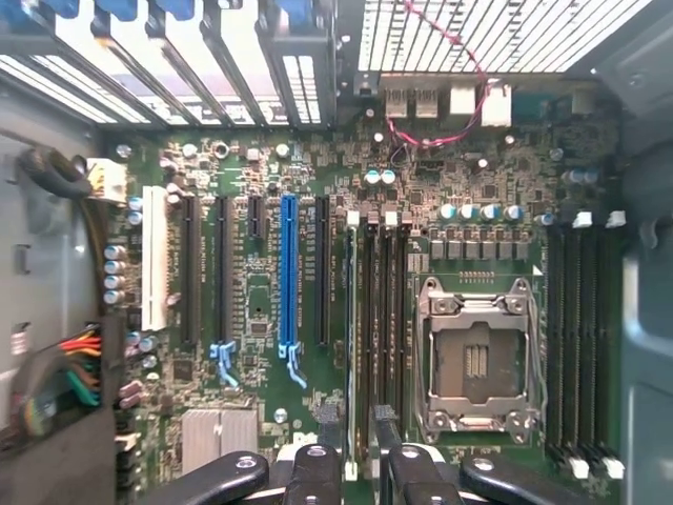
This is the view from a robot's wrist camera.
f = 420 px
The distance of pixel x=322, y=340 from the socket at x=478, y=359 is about 99mm.
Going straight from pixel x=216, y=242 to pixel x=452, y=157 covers 157mm.
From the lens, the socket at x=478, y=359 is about 258mm away.
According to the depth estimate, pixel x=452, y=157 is 261mm from the camera.
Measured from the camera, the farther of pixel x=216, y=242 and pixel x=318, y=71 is pixel x=216, y=242.
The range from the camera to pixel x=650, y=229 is 239mm.
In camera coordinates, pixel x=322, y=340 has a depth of 254mm.
